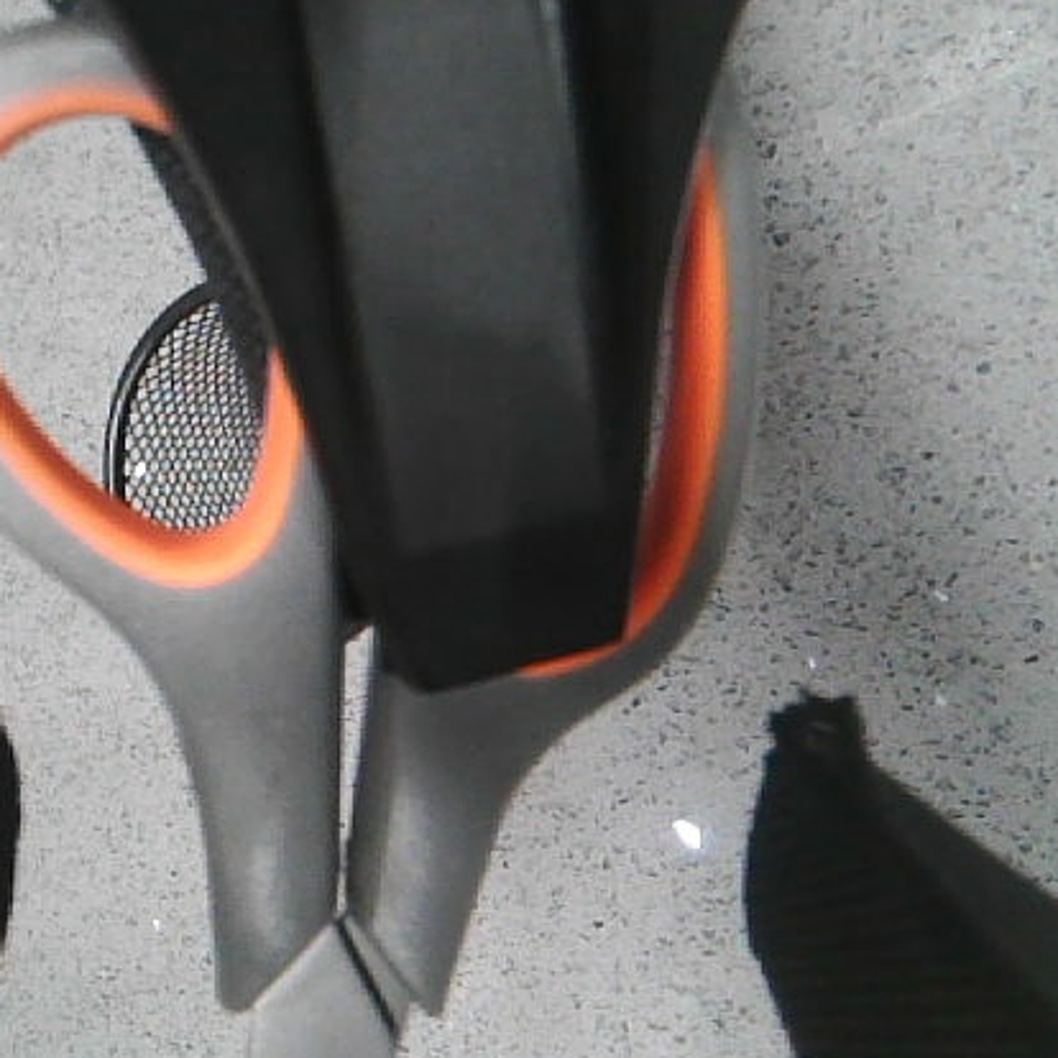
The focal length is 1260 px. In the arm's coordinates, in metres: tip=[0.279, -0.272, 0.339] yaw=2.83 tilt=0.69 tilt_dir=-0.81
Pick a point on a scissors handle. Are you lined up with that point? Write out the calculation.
Scissors handle: at (226, 609)
Going straight down, the gripper lands at: (419, 793)
Gap right in the image: about -0.010 m
Gap up in the image: about 0.018 m
Image right, in the arm's axes = (cos(yaw), sin(yaw)) = (cos(2.83), sin(2.83)) = (-0.952, 0.307)
Image up, in the arm's axes = (-sin(yaw), cos(yaw)) = (-0.307, -0.952)
Move = gap right * image right + gap up * image up = -0.010 * (-0.952, 0.307) + 0.018 * (-0.307, -0.952) = (0.004, -0.020) m
New position = tip + move = (0.279, -0.272) + (0.004, -0.020) = (0.283, -0.292) m
Length of the move = sqrt(0.004^2 + (-0.020)^2) = 0.02040 m
Lined up (within 0.02 m)? 0.02040 >= 0.02, so no
